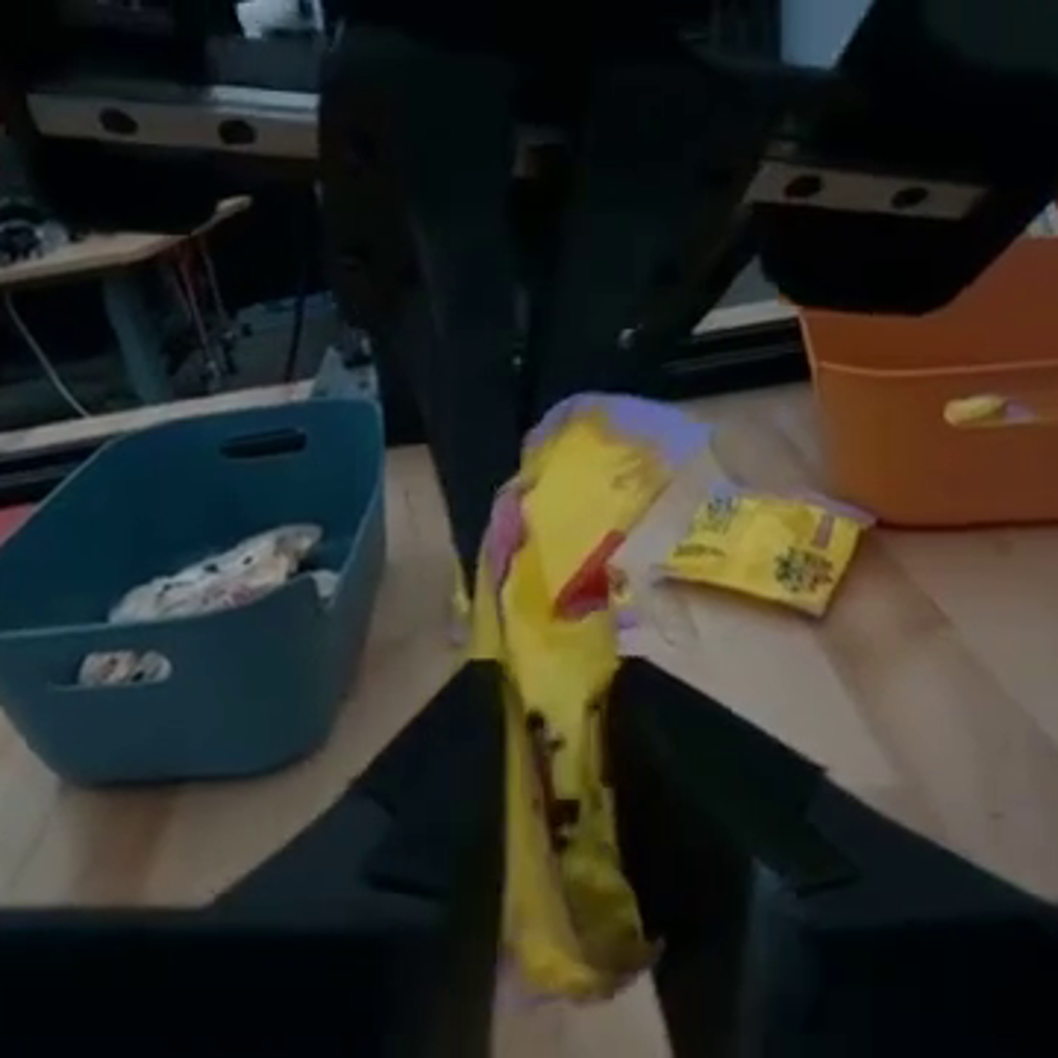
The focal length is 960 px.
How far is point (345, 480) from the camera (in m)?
0.48
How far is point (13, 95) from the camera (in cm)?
15.2
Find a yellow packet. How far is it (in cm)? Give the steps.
Pixel: (765, 545)
Opposite edges: (691, 527), (844, 567)
Span in the image = √((844 − 691)² + (567 − 527)²) = 158 px
Physical span ≈ 6.9 cm
Distance from the camera = focal length × physical span / span in the image = 960 × 6.9 / 158 = 41.9 cm
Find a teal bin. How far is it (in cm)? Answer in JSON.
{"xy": [210, 480], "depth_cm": 49.5}
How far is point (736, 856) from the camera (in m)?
0.07
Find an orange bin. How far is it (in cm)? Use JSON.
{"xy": [994, 398], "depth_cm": 37.6}
